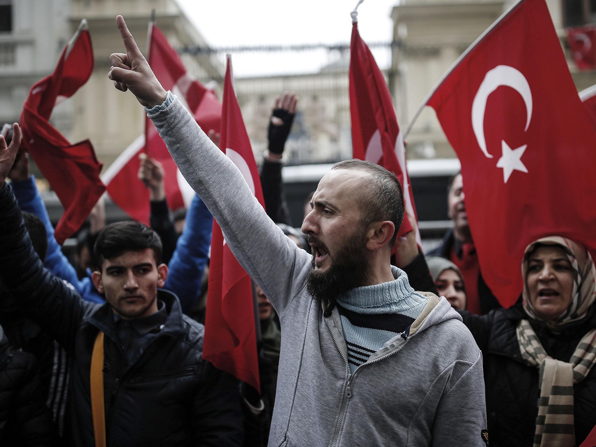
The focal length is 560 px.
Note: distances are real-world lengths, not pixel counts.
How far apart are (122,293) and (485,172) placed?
6.44 feet

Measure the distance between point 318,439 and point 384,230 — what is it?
2.25ft

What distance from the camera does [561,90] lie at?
2.79 m

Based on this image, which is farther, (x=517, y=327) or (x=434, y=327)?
(x=517, y=327)

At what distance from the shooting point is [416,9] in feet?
40.0

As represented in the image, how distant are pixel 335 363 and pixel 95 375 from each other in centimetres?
111

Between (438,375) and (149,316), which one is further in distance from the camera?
(149,316)

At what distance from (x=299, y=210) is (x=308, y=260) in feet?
20.2

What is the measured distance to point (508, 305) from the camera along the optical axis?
286cm

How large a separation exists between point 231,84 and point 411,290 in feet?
4.97

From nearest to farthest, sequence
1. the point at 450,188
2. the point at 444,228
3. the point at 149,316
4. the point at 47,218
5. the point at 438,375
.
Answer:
the point at 438,375 → the point at 149,316 → the point at 47,218 → the point at 450,188 → the point at 444,228

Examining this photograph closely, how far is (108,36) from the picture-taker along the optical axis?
39.9 feet

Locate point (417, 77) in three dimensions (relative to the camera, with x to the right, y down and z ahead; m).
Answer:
(2.57, -3.13, 11.99)

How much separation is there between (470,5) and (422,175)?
6.16 meters

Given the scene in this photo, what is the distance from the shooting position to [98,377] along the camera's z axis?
7.45 feet

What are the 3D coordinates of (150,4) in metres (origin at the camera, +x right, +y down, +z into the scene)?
(-3.37, -5.01, 12.78)

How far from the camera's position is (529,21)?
2.91 meters

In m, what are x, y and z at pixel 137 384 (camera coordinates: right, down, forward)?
(-0.65, 0.65, 2.26)

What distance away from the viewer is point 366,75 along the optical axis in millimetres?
2871

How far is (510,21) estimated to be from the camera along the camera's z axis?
9.77 ft

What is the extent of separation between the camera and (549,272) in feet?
8.55

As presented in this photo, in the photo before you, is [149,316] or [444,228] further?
[444,228]

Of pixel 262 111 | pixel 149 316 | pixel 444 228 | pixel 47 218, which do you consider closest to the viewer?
pixel 149 316
